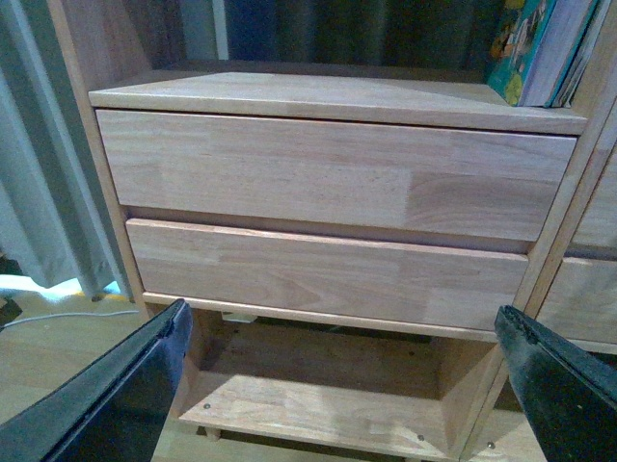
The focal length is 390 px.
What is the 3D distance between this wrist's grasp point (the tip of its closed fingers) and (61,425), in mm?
64

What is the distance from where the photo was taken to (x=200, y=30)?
2.419 feet

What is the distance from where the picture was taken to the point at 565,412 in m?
0.08

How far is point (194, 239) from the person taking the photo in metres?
0.54

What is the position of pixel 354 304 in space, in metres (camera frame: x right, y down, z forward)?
(0.066, 0.099, 0.554)

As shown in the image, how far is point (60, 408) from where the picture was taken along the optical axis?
0.207 feet

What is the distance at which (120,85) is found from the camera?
0.49 m

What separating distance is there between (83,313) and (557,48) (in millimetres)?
1315

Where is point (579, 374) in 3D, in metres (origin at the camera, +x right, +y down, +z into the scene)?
(0.053, 0.027, 0.074)

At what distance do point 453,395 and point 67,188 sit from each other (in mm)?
1096

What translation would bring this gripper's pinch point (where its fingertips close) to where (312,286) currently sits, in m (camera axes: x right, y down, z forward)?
(-0.002, 0.051, 0.446)

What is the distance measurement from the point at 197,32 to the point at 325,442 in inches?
32.67

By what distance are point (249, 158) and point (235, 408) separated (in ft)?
1.90

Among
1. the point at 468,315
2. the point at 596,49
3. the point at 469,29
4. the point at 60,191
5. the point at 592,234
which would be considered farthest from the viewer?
the point at 60,191

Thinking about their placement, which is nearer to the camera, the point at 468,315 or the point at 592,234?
the point at 592,234

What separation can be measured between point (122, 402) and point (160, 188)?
0.47 m

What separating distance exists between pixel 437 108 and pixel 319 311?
12.60 inches

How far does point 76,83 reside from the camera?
0.45 meters

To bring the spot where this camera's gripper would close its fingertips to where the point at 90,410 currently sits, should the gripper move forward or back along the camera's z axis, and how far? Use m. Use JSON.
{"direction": "back", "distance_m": 0.038}

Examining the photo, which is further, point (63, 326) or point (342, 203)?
point (63, 326)

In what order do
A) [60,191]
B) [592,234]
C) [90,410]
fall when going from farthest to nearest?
1. [60,191]
2. [592,234]
3. [90,410]

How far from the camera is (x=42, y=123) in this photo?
0.95 meters

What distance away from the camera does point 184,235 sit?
1.753 feet

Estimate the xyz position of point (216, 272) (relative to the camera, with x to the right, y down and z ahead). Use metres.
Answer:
(-0.134, 0.054, 0.562)

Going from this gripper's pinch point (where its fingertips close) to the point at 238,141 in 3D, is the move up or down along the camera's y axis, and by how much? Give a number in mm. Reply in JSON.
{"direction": "up", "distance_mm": 131}

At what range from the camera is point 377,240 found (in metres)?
0.50

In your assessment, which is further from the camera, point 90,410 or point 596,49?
point 596,49
